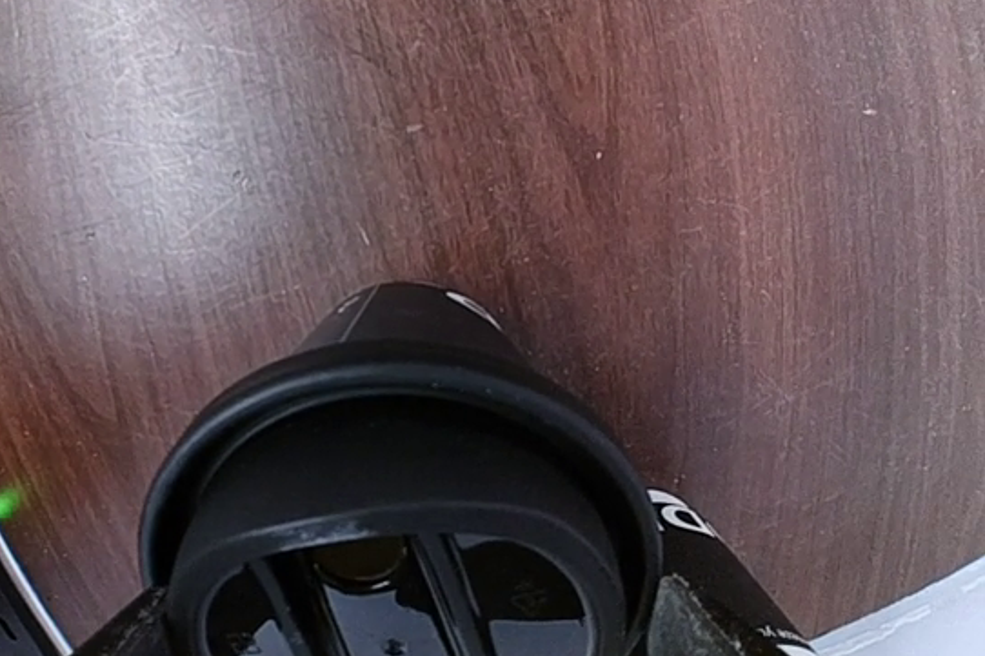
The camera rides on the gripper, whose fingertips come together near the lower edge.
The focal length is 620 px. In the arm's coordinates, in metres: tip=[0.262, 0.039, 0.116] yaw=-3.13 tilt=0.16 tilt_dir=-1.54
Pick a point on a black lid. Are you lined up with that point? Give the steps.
Black lid: pixel (397, 562)
Where the gripper would land: (424, 625)
Gap right in the picture ≈ -0.004 m
Gap up in the picture ≈ 0.021 m
Picture right, in the arm's axes = (cos(yaw), sin(yaw)) = (cos(-3.13), sin(-3.13)) = (-1.000, -0.012)
Picture up, in the arm's axes = (-sin(yaw), cos(yaw)) = (0.012, -1.000)
Move = gap right · picture right + gap up · picture up = -0.004 · (-1.000, -0.012) + 0.021 · (0.012, -1.000) = (0.004, -0.021) m
Target = tip + move = (0.262, 0.039) + (0.004, -0.021) = (0.266, 0.018) m
Distance to move = √(0.004² + (-0.021)²) = 0.021 m
Lined up (within 0.02 m)? 0.021 ≥ 0.02, so no
